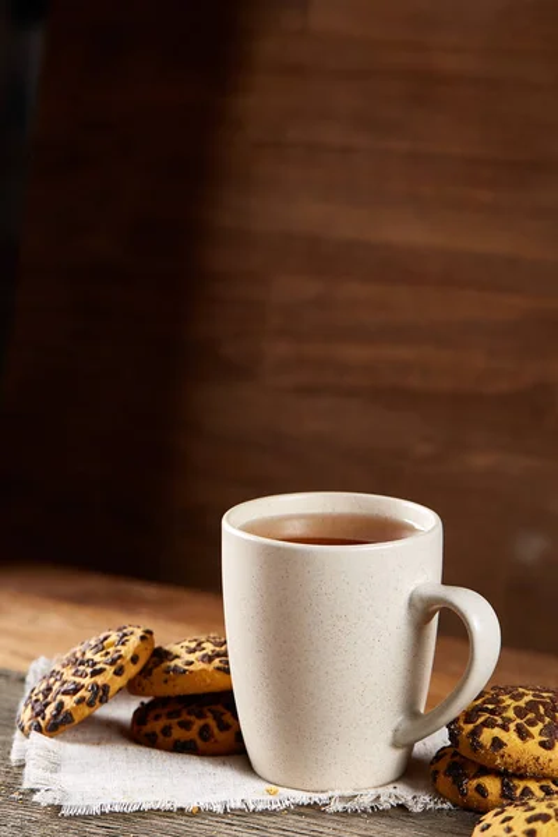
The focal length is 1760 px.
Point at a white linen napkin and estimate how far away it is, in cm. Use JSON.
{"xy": [179, 779], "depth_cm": 69.0}
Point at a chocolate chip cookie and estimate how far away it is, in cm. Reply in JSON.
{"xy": [85, 680], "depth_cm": 70.2}
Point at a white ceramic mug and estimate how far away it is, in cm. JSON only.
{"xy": [341, 643], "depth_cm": 65.9}
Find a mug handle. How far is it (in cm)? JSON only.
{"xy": [476, 663], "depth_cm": 66.3}
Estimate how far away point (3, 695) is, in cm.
77.5
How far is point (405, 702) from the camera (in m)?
0.678
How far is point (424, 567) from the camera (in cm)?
67.1
